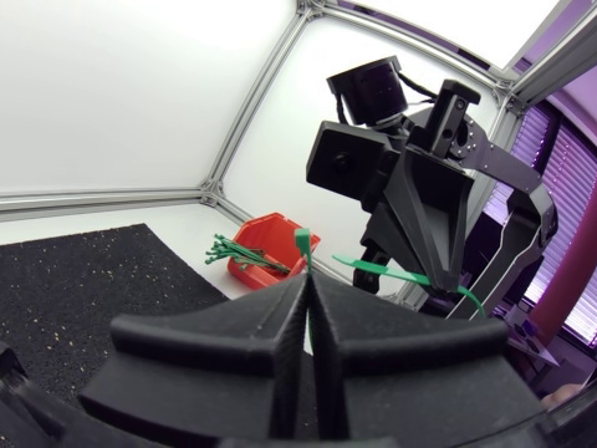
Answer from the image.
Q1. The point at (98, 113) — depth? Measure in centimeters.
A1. 43.6 centimeters

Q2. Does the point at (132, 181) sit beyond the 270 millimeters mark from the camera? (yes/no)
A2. yes

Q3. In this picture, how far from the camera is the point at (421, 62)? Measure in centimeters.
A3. 68.6 centimeters

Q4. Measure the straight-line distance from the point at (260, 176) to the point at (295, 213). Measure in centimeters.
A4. 16.6 centimeters

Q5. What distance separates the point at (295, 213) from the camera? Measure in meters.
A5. 0.869 meters

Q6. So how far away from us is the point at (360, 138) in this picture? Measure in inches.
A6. 7.1 inches

